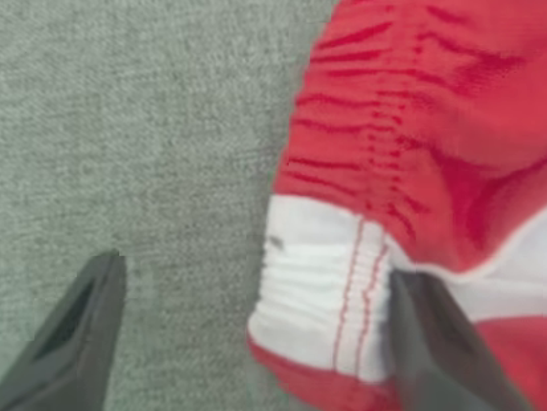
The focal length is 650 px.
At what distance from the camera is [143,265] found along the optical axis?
4.42 inches

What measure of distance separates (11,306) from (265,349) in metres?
0.05

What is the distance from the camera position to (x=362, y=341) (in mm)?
97

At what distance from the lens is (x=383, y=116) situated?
0.10 metres

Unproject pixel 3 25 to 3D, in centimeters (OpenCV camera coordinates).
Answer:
(-5.3, -3.6, 12.7)

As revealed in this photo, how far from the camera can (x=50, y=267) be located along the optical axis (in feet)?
0.37

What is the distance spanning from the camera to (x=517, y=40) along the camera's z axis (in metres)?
0.11

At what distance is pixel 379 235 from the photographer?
0.10 meters

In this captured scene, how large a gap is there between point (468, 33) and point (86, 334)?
0.244ft

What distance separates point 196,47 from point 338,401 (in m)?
0.07

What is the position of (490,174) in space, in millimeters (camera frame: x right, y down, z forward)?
(34, -5, 104)

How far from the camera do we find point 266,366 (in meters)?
0.10

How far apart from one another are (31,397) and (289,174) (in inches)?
2.01

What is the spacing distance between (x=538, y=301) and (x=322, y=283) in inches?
1.33

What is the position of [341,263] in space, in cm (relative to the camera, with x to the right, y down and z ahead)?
(1.0, 0.9, 9.9)

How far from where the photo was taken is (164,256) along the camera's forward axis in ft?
0.37

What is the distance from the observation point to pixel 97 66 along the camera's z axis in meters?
0.12

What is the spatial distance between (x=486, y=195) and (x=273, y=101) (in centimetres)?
4.3
